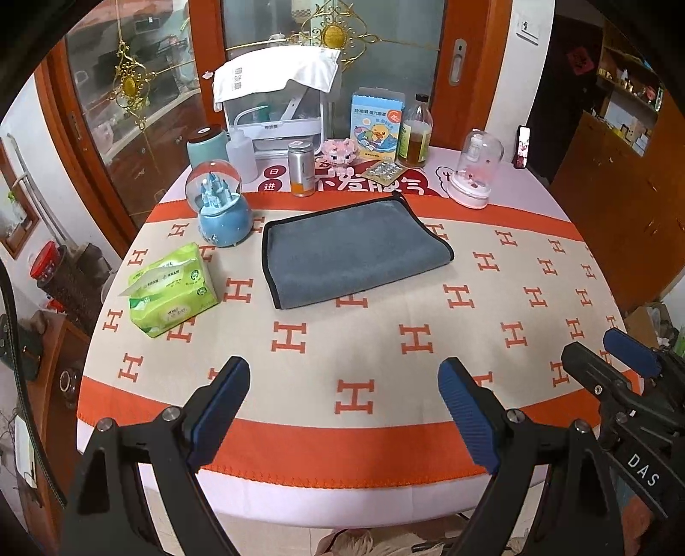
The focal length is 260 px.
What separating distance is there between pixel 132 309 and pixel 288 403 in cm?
26.3

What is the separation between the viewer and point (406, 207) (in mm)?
481

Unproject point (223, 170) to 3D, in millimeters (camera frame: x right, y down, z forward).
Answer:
(-188, -193, 363)

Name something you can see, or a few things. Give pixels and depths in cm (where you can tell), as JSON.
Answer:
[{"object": "can", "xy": [302, 169], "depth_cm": 47.0}, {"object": "grey towel", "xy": [351, 250], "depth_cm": 42.3}, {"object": "white covered rack", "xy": [274, 107], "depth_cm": 52.1}, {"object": "glass dome", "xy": [473, 171]}, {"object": "bottle", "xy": [415, 132], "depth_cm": 52.7}, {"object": "green tissue pack", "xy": [171, 295], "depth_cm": 31.1}]

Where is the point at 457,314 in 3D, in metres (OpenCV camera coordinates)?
(0.177, 0.037, 0.374)

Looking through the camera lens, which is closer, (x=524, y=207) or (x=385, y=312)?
(x=385, y=312)

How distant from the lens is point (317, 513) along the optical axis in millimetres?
220

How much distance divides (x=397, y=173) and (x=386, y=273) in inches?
12.96

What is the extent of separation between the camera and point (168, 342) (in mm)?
333

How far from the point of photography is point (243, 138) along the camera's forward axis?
1.577 feet

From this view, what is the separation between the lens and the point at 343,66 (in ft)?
1.76

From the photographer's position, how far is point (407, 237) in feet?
1.45

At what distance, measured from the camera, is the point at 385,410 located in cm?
29.6

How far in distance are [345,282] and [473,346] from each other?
0.21 m

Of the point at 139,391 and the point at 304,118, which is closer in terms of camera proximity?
the point at 139,391

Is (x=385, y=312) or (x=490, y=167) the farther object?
(x=490, y=167)

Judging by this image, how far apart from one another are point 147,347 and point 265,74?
0.58m

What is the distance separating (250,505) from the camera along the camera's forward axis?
0.22m
